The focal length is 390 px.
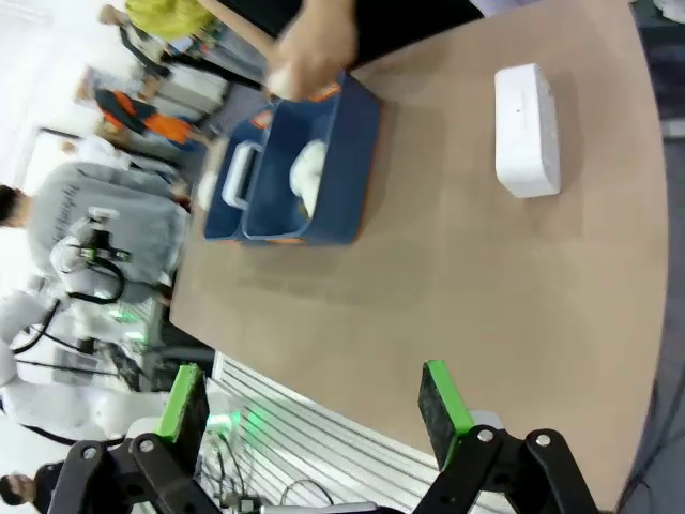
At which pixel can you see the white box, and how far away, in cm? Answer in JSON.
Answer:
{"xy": [527, 131], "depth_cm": 32.0}

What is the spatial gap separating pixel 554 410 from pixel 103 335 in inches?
87.05

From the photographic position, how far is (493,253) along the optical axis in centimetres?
40.3

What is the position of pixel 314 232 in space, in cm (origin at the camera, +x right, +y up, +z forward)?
(-3.9, 4.2, 52.2)

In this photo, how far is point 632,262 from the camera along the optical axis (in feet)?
0.939

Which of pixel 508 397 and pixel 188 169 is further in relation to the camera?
pixel 188 169

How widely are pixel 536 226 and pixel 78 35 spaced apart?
16.655ft

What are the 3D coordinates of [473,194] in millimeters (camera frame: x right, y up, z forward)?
(154, 83, 437)

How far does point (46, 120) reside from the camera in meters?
3.198

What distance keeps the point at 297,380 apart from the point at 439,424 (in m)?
0.523

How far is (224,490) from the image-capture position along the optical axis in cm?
97.7

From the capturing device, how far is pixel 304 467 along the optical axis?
2.521 feet

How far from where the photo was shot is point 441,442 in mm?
109

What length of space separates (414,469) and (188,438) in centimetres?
57.1

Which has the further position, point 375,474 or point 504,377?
point 375,474

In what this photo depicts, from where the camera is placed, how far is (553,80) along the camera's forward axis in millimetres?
373

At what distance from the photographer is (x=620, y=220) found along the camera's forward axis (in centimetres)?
30.0

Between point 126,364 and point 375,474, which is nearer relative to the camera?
point 375,474
